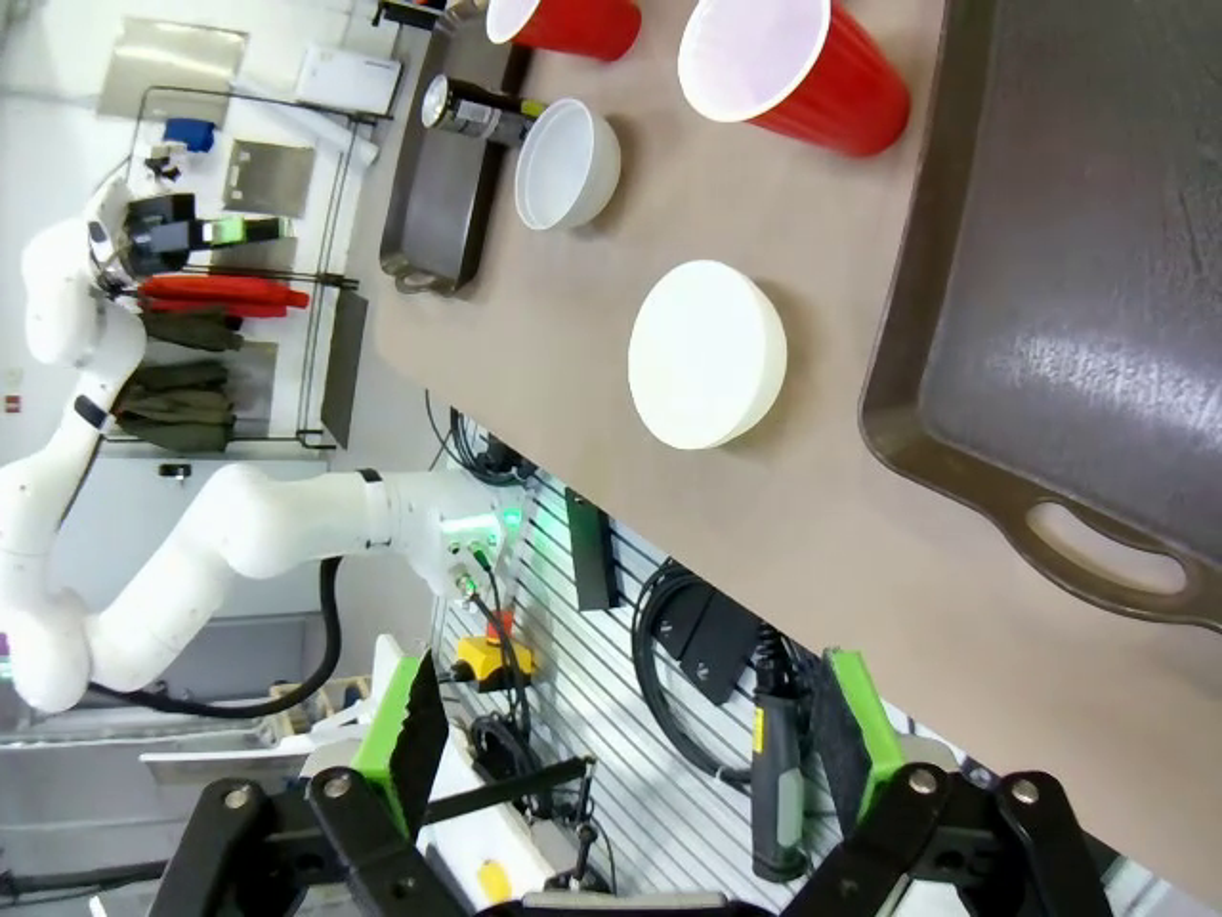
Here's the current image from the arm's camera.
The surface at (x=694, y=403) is 0.049 metres above the work surface.
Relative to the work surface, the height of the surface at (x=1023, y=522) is 0.023 metres.
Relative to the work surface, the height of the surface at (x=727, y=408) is 0.050 metres.
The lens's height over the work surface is 0.341 metres.
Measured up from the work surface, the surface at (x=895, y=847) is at 0.264 metres.
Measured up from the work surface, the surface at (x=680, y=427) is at 0.050 metres.
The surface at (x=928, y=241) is 0.019 metres above the work surface.
